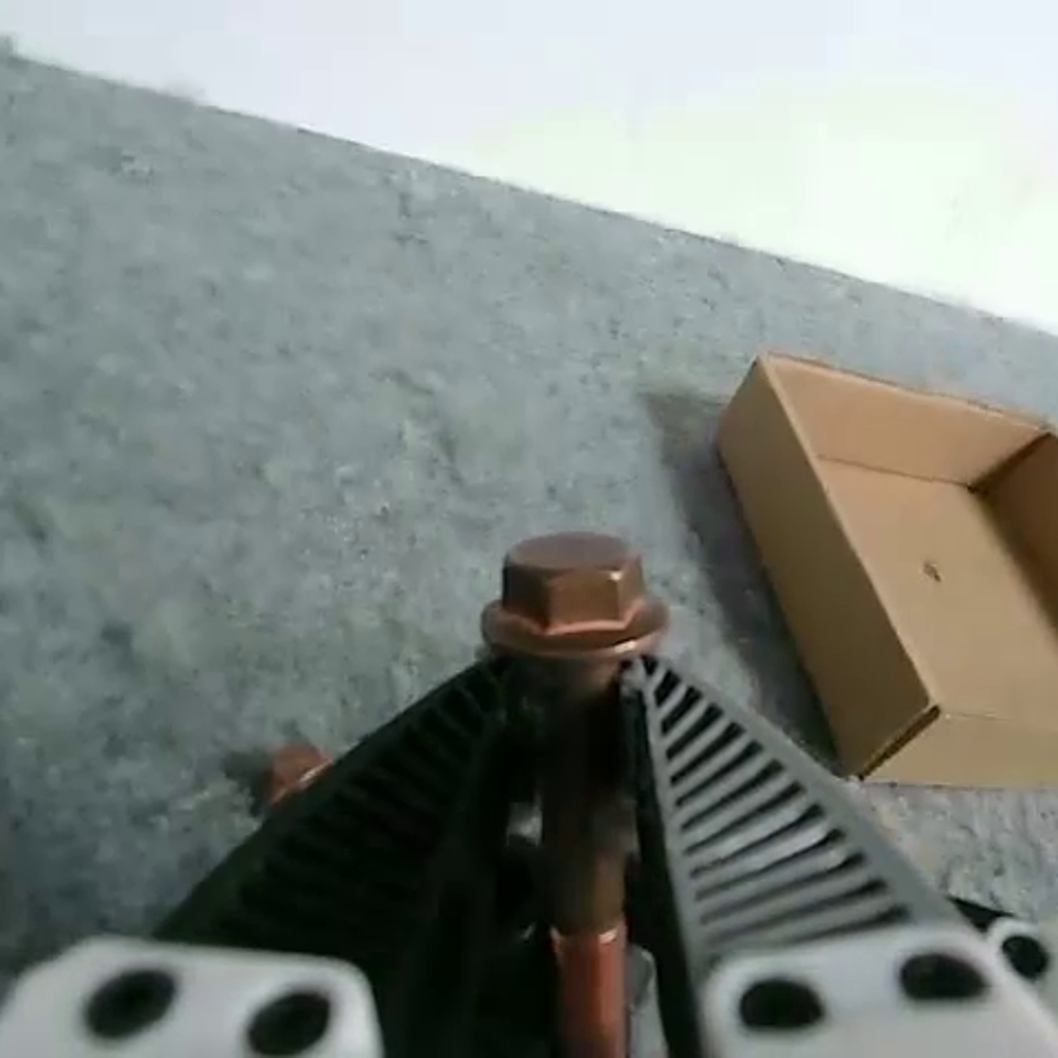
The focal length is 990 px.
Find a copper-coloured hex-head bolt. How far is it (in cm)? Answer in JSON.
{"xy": [576, 605], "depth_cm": 11.2}
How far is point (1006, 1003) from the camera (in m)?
0.070
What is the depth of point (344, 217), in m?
0.385
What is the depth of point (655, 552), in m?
0.319
